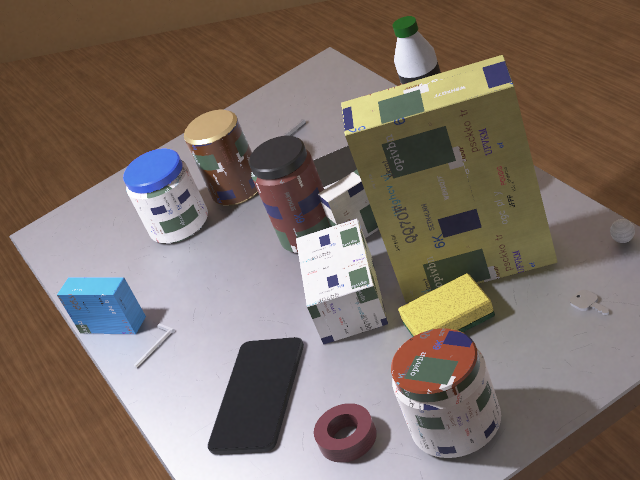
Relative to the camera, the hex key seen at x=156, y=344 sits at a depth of 1.36 meters.
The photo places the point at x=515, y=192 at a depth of 1.20 meters.
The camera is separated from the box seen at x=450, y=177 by 1.18 meters.
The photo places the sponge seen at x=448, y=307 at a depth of 1.22 meters.
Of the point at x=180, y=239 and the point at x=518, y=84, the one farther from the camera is the point at x=518, y=84.
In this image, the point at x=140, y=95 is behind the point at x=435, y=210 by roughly 2.44 meters.
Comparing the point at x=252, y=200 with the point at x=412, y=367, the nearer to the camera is the point at x=412, y=367.
